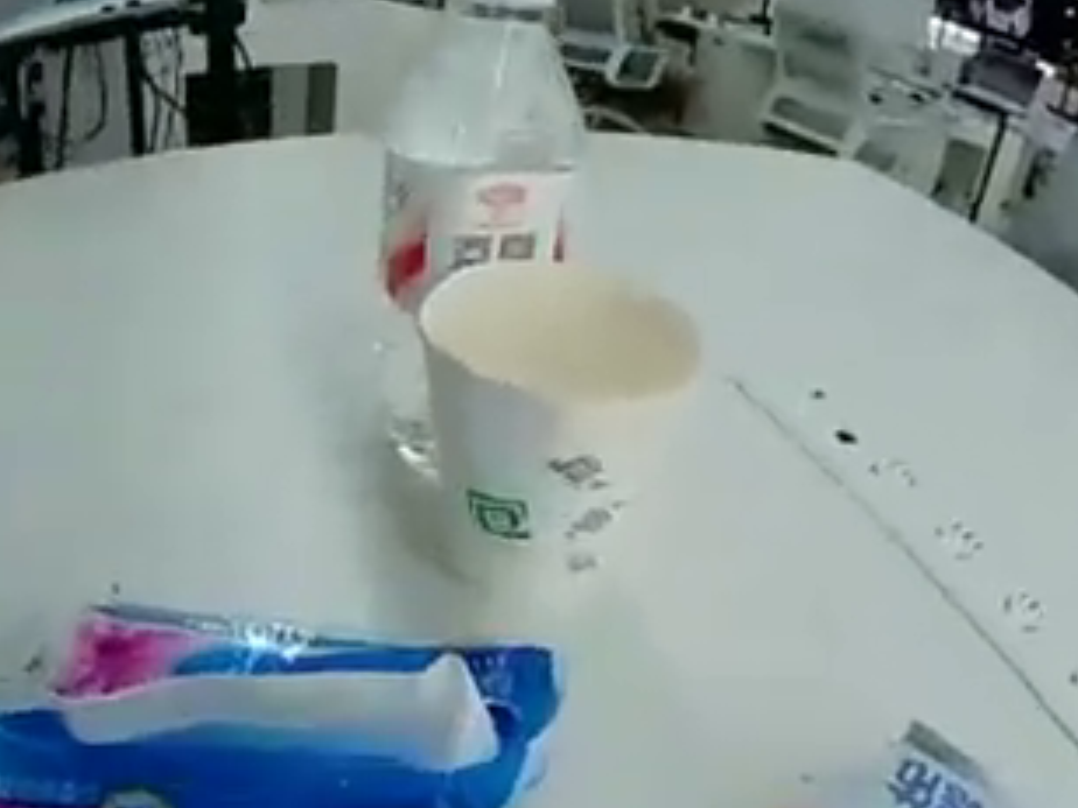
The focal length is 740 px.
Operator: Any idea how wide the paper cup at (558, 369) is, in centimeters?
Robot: 6.2
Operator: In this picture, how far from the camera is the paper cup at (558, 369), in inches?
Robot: 7.4
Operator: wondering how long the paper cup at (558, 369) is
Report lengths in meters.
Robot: 0.093
